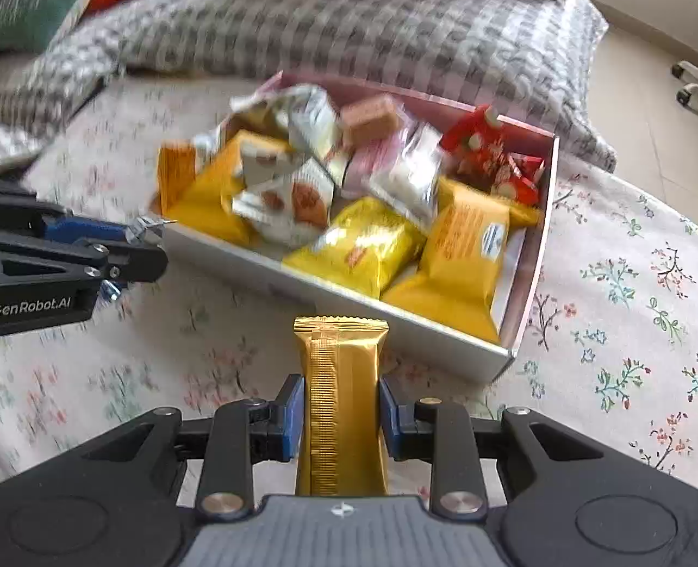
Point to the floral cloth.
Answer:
(643, 335)

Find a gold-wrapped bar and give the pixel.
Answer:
[343, 400]

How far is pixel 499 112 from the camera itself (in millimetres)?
323

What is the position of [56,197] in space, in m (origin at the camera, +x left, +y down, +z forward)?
(0.302, -0.091, 0.332)

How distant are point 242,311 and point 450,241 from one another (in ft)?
0.456

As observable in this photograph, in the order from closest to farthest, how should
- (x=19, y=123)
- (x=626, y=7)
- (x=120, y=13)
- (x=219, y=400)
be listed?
(x=219, y=400) → (x=19, y=123) → (x=120, y=13) → (x=626, y=7)

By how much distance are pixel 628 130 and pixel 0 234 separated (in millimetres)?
1294

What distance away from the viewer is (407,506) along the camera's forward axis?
2.23 inches

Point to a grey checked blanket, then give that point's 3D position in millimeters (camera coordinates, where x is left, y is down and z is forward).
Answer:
(344, 25), at (3, -263, 353)

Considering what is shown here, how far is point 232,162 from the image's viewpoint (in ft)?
0.878

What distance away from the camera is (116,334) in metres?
0.254

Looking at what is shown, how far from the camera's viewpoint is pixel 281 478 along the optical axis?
200mm

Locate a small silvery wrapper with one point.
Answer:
(144, 230)

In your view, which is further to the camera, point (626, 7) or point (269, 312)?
point (626, 7)

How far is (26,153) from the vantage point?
1.129 feet

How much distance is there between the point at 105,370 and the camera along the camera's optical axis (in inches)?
9.41

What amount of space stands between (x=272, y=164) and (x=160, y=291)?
12.2 centimetres

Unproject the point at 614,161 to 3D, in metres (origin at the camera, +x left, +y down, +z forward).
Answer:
(-0.257, -0.119, 0.318)

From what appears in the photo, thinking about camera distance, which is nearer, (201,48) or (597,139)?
(597,139)

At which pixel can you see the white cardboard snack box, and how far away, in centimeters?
[344, 297], 20.8 centimeters

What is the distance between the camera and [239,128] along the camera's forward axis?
31.3 cm

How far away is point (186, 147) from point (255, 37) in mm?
220
